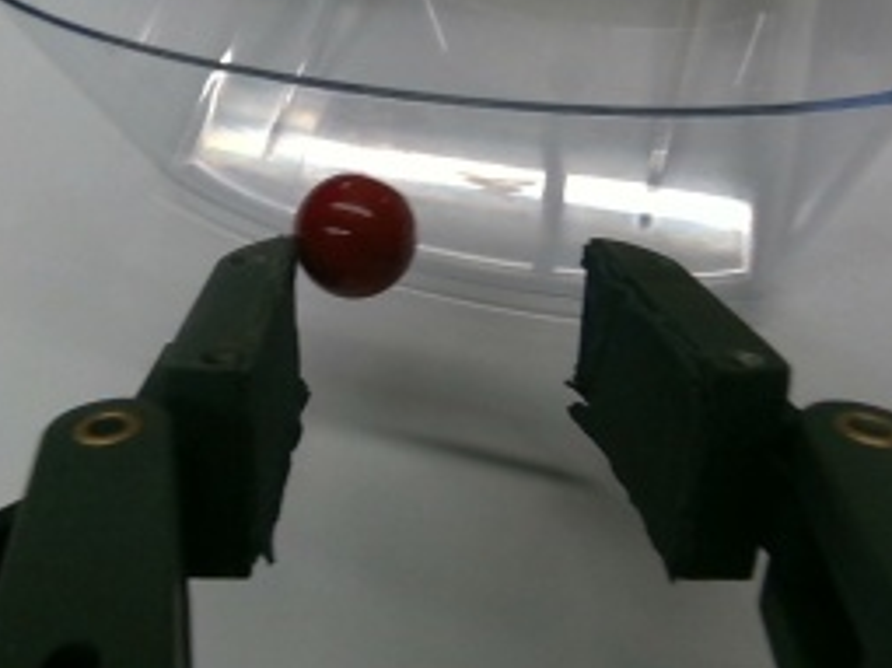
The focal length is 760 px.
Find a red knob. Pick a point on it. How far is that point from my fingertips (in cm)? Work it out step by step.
Where the fingertips would meet: at (440, 295), depth ≈ 11.2 cm
Red knob: at (358, 236), depth ≈ 8.9 cm
Forward = object depth - fingertip depth = 8.9 - 11.2 = -2.3 cm
Right of the fingertips ≈ -1.1 cm
Down from the fingertips ≈ -0.8 cm
Total distance = sqrt(forward^2 + right^2 + down^2) = sqrt((-2.3)^2 + (-1.1)^2 + (-0.8)^2) = 2.7 cm
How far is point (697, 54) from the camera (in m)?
0.16
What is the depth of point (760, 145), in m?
0.14
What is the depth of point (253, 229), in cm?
15.2
